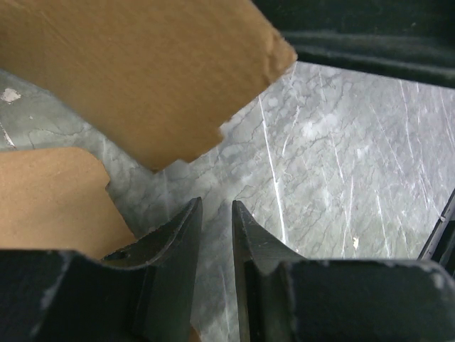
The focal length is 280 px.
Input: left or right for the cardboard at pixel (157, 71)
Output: left
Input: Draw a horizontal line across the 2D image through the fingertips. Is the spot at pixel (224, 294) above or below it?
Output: below
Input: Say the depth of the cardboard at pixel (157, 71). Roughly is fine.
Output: about 8 centimeters
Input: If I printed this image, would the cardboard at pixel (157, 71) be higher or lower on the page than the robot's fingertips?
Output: higher
